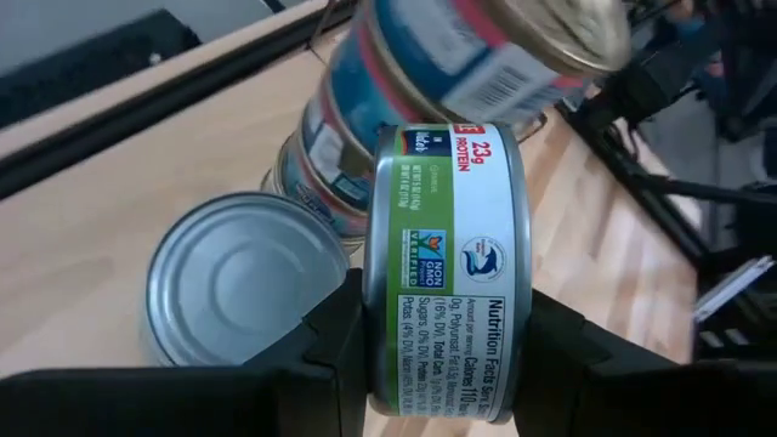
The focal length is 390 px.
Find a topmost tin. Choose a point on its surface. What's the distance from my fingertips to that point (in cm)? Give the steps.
Where the fingertips would meet: pixel (428, 291), depth ≈ 11.0 cm
Topmost tin: pixel (494, 56), depth ≈ 11.7 cm
Forward = object depth − fingertip depth = 11.7 − 11.0 = 0.7 cm
Right of the fingertips ≈ 2.1 cm
Down from the fingertips ≈ -6.9 cm
Total distance = √(forward² + right² + down²) = √(0.7² + 2.1² + (-6.9)²) = 7.2 cm
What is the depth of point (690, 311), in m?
0.679
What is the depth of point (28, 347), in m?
0.208
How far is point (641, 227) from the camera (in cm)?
69.7
